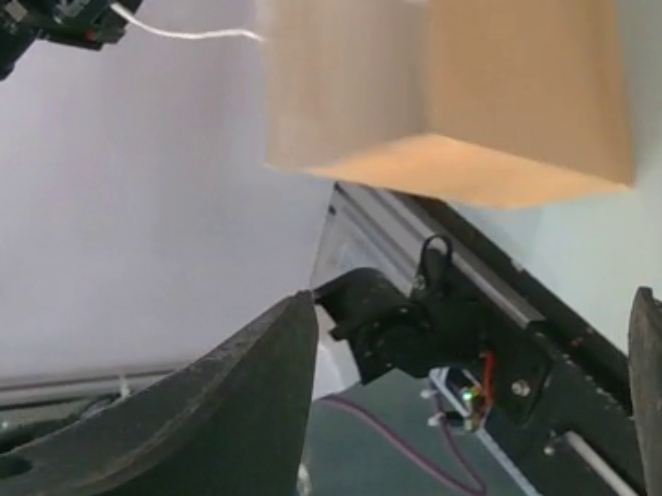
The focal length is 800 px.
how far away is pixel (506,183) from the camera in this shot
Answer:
Looks like 514 mm.
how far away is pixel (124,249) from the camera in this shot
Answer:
Looks like 897 mm.
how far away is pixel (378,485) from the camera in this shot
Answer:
Looks like 879 mm.
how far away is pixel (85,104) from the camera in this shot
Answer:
Looks like 800 mm.
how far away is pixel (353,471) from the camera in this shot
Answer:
Looks like 929 mm.
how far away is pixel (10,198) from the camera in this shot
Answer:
Looks like 818 mm.
